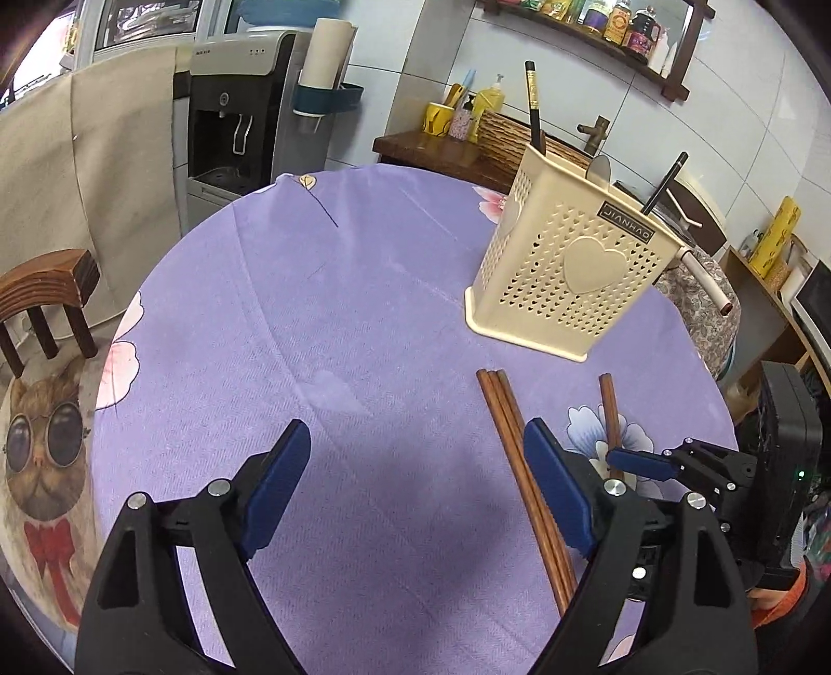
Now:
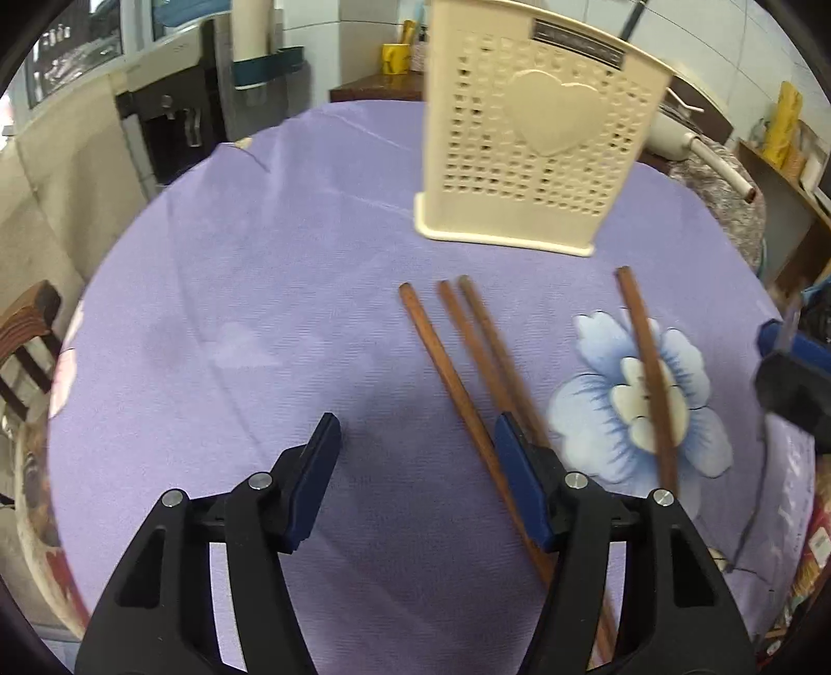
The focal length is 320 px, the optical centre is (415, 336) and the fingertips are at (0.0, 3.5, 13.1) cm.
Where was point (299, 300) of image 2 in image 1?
[381, 365]
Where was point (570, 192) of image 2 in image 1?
[583, 318]
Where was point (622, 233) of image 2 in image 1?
[610, 345]
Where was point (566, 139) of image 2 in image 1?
[593, 285]
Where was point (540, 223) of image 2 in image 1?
[556, 335]
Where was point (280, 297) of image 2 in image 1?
[365, 358]
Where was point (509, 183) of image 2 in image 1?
[544, 306]
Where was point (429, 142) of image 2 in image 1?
[500, 267]
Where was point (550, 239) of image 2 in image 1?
[559, 346]
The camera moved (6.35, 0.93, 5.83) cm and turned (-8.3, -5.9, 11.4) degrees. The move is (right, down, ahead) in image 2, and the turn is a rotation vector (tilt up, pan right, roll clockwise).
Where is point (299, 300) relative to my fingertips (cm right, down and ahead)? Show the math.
Same point in image 1: (381, 365)
Lens distortion: small
Corrected for the turn = (381, 365) rotated by (8.3, 5.9, -11.4) degrees = (416, 322)
Shift in x = 416 - 299 = 117 px
Pixels from centre = 416 - 415 = 1 px
Depth = (focal length * move right - pixels from centre * move ahead) / shift = (320 * 6.35 - 1 * 5.83) / 117 = (2032 - 5.83) / 117 = 2026.17 / 117 = 17.3 cm
Right of the camera ~ -6.6 cm
Down from the camera ~ -2.0 cm
From the fingertips = (right, down, depth) - fingertips = (-6.6, -2.0, 17.3) - (0.0, 3.5, 13.1) = (-6.6, -5.5, 4.2) cm
Between the fingers? no
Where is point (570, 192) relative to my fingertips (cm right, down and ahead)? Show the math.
Same point in image 1: (583, 318)
Lens distortion: large, but it has little effect on this depth
Corrected for the turn = (583, 318) rotated by (8.3, 5.9, -11.4) degrees = (620, 229)
Shift in x = 620 - 570 = 50 px
Pixels from centre = 620 - 415 = 205 px
Depth = (focal length * move right - pixels from centre * move ahead) / shift = (320 * 6.35 - 205 * 5.83) / 50 = (2032 - 1195.15) / 50 = 836.85 / 50 = 16.7 cm
Right of the camera ~ 9.6 cm
Down from the camera ~ -8.9 cm
From the fingertips = (right, down, depth) - fingertips = (9.6, -8.9, 16.7) - (0.0, 3.5, 13.1) = (9.6, -12.4, 3.6) cm
Between the fingers? no
